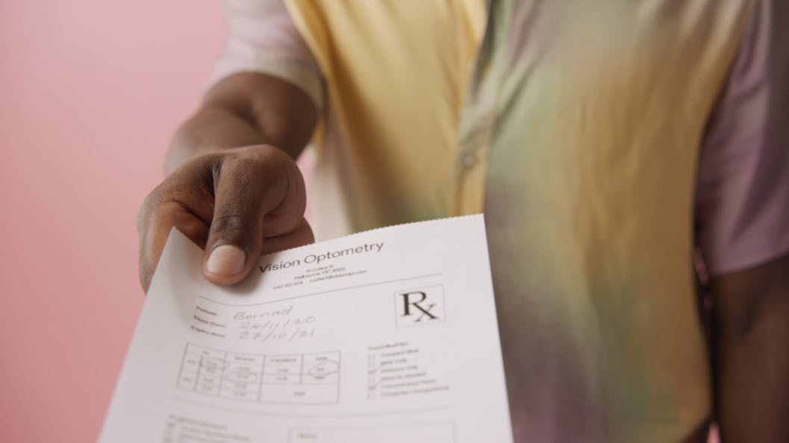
Query: How far back from the lens is the point at 254,372, in inches? Just the number.
Result: 11.4
Query: Compute the norm of the vector from the point at 437,310 to the printed form near 320,344. (in inches) Just the number.
Result: 1.9
Query: How far are the point at 431,358 and the point at 254,372 from each other, in inches? Just the number.
Result: 2.8
Query: I'd like the distance from the camera to the printed form near 320,344. (in inches) Just the number.
Result: 11.5
Query: How far away from the viewer does the point at 431,358 sit, in inches? Just the number.
Result: 10.9
Query: camera to the point at 437,310 distance pls
(in inches) Just the number.
Result: 11.3
